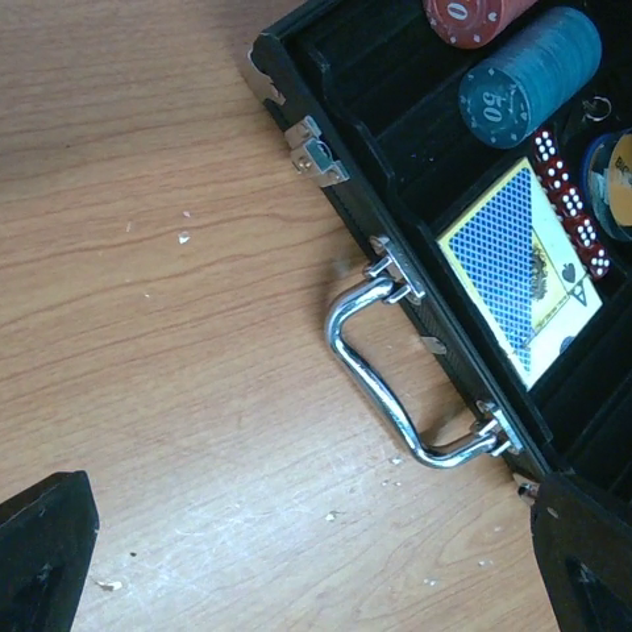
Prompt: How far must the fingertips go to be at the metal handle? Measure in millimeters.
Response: Distance from the fingertips to the metal handle: 165 mm.

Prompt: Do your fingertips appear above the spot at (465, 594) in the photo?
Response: Yes.

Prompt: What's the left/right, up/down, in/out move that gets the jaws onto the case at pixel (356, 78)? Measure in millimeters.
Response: The TCP reaches the case at pixel (356, 78) after a tool-frame translation of 17 mm to the right, 72 mm up and 160 mm forward.

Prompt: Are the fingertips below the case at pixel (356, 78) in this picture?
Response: Yes.

